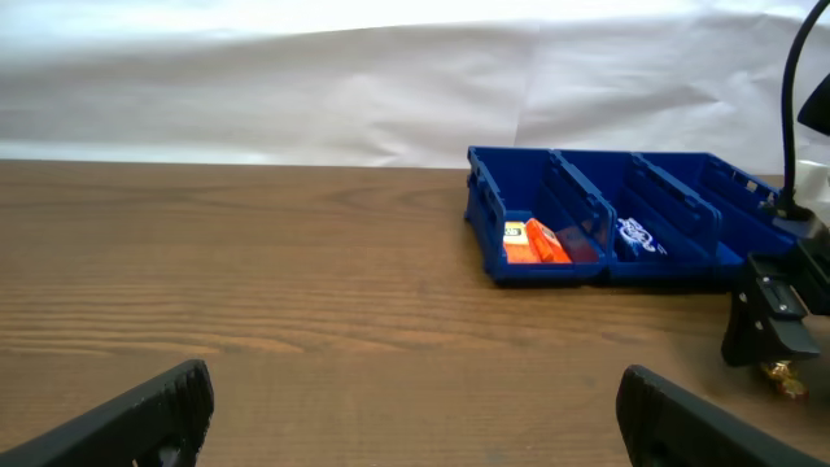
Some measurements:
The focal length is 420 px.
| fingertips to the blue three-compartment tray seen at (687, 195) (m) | 0.41 |
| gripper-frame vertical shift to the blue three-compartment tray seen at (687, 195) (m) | down by 0.07 |
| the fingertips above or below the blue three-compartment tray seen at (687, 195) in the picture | below |
